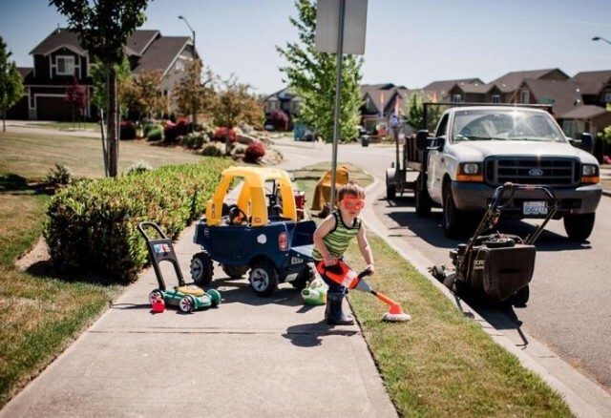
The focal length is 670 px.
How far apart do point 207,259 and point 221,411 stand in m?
3.41

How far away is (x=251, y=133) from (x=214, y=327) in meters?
37.8

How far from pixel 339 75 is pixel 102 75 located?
44.6 metres

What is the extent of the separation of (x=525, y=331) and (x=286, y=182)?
3.00 metres

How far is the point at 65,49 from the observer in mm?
63000

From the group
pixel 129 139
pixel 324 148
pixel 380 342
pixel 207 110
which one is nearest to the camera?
pixel 380 342

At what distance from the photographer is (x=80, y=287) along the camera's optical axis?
6.93 meters

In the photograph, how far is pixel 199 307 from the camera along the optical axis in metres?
6.43

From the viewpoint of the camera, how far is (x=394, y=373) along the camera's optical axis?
15.5 ft

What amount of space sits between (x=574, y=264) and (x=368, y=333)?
195 inches

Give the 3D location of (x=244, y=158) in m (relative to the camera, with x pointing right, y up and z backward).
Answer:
(-2.79, 2.31, -30.81)

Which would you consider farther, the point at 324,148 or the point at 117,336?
the point at 324,148

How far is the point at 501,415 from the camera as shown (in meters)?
4.10

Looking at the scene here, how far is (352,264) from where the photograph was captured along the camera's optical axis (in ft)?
28.1

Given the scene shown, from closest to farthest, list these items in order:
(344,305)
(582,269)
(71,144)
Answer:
(344,305) → (582,269) → (71,144)

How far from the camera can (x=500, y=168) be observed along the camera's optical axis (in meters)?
10.8

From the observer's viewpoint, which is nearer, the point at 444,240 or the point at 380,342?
the point at 380,342

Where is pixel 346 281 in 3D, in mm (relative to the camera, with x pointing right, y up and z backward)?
(358, -637, -5906)

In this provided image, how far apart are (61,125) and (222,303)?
50068 mm

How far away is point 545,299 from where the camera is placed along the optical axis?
7.62 meters

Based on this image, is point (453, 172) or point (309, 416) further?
point (453, 172)

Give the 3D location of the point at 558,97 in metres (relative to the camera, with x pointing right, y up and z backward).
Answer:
(27.19, 11.93, -71.75)

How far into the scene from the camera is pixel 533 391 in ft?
14.6
